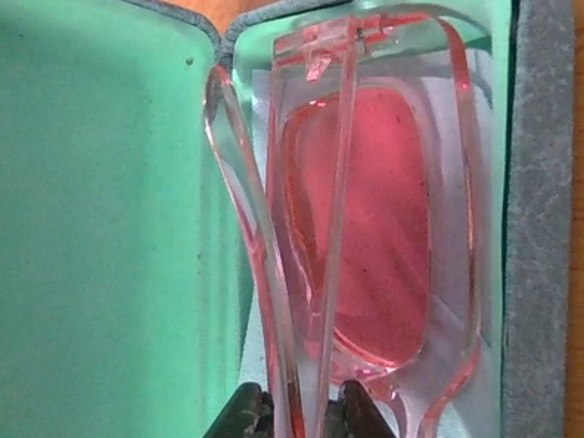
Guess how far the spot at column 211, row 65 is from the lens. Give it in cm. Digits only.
11.5
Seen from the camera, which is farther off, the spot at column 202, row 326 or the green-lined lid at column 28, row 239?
spot at column 202, row 326
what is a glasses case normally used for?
it's for storing glasses and keeping them from getting scratched or broken.
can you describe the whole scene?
an open grey case with a green inside is resting on a brown surface. folded see-through pink glasses with reddish lenses are in the right half, over something pale, while the left half is empty. two dark gripper tips reach in from the bottom, around one of the glasses' arms.
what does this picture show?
a pair of clear pink glasses with reddish lenses sits in an open case with a green lining, with the gripper's dark tips at the bottom edge.
